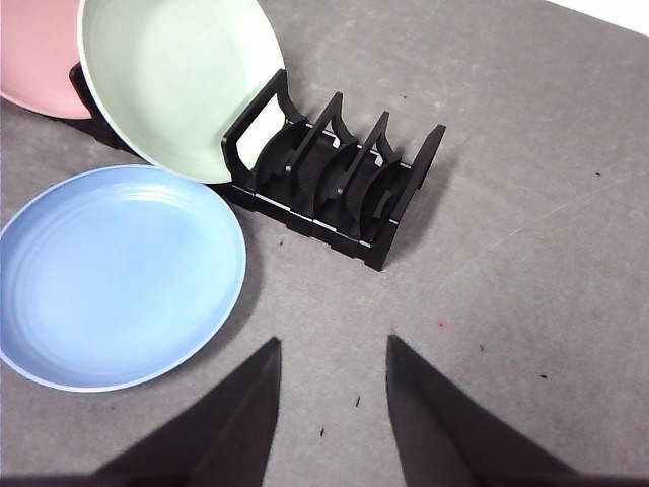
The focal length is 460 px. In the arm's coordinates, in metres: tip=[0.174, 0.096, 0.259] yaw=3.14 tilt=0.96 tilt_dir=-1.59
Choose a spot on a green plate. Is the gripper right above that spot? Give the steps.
Green plate: at (174, 68)
Where the gripper would land: (322, 475)
Offset right in the picture ~ -0.136 m
Offset up in the picture ~ 0.309 m
Picture right, in the arm's axes = (cos(yaw), sin(yaw)) = (cos(3.14), sin(3.14)) = (-1.000, 0.002)
Picture up, in the arm's axes = (-sin(yaw), cos(yaw)) = (-0.002, -1.000)
Move = offset right * picture right + offset up * picture up = -0.136 * (-1.000, 0.002) + 0.309 * (-0.002, -1.000) = (0.135, -0.309) m
Goal = tip + move = (0.174, 0.096) + (0.135, -0.309) = (0.309, -0.213) m
Distance to move = sqrt(0.135**2 + (-0.309)**2) = 0.337 m
Lined up (within 0.02 m)? 0.337 >= 0.02, so no
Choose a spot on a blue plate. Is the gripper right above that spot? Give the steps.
Blue plate: at (125, 258)
Where the gripper would land: (322, 475)
Offset right in the picture ~ -0.170 m
Offset up in the picture ~ 0.161 m
Picture right, in the arm's axes = (cos(yaw), sin(yaw)) = (cos(3.14), sin(3.14)) = (-1.000, 0.002)
Picture up, in the arm's axes = (-sin(yaw), cos(yaw)) = (-0.002, -1.000)
Move = offset right * picture right + offset up * picture up = -0.170 * (-1.000, 0.002) + 0.161 * (-0.002, -1.000) = (0.170, -0.161) m
Goal = tip + move = (0.174, 0.096) + (0.170, -0.161) = (0.344, -0.065) m
Distance to move = sqrt(0.170**2 + (-0.161)**2) = 0.234 m
Lined up (within 0.02 m)? 0.234 >= 0.02, so no
